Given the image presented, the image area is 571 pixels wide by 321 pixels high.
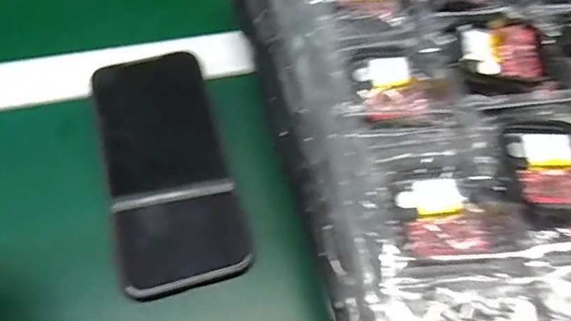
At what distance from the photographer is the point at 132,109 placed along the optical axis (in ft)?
1.090

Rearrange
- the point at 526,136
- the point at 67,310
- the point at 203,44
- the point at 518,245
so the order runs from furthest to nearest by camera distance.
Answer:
the point at 203,44 → the point at 67,310 → the point at 526,136 → the point at 518,245

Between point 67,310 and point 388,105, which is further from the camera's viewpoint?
point 67,310

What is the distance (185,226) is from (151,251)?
0.078 ft

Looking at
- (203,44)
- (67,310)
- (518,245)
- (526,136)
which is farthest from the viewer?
(203,44)

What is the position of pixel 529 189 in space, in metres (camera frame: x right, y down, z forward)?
(0.098, 0.011, 0.214)

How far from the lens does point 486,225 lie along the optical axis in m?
0.213

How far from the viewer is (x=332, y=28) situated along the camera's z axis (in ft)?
0.847

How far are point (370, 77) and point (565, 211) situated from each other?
0.321ft

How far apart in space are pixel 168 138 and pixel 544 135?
0.212 m

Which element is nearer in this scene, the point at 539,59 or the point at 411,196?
the point at 411,196

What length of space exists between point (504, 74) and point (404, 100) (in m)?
0.049

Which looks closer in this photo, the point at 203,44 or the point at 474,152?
the point at 474,152

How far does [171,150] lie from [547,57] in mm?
216

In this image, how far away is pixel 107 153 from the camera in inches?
12.35

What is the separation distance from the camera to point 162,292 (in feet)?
0.924

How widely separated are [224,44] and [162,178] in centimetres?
12.4

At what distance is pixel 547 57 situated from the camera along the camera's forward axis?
0.248 meters

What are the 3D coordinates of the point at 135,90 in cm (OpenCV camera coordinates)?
(-10.5, -4.9, 34.2)

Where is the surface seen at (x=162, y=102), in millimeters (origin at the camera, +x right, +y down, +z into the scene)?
(-85, -40, 337)

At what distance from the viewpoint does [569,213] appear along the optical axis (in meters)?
0.212

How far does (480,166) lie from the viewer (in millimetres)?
222

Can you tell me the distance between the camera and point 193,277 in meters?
0.285
